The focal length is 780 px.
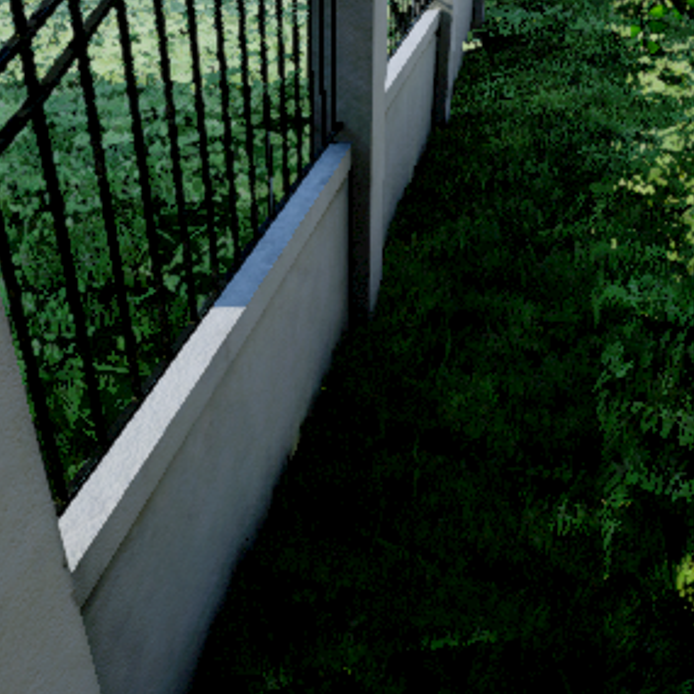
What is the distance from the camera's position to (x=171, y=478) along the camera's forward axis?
2.54 m

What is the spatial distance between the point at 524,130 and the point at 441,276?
291 centimetres

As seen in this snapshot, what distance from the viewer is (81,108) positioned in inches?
326

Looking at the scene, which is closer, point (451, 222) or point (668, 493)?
point (668, 493)

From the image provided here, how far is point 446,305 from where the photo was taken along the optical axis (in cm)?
534

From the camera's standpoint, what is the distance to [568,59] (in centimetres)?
983

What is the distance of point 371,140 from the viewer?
445cm

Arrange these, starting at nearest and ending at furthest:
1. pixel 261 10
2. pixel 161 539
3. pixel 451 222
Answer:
pixel 161 539 < pixel 261 10 < pixel 451 222

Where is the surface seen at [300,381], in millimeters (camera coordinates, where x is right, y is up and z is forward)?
(-266, -166, 4092)

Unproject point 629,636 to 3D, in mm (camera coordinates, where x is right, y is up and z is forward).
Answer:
(990, -1048, 3234)

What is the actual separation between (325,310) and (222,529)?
1.63m

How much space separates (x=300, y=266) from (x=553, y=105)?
19.0 feet

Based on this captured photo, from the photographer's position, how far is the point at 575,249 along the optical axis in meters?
5.78

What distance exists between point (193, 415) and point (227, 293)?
0.64 m

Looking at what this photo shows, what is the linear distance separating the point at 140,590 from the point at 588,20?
10.8 meters

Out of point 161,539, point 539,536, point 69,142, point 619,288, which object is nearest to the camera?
point 161,539

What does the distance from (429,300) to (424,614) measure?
2.46 m

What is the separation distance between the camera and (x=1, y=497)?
4.57 ft

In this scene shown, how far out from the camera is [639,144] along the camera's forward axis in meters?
7.55

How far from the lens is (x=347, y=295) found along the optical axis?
16.3 feet

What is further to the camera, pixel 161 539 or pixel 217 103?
pixel 217 103

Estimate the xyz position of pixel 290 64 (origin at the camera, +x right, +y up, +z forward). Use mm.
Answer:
(-724, 3514, 9460)

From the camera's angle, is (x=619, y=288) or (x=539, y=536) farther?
(x=619, y=288)
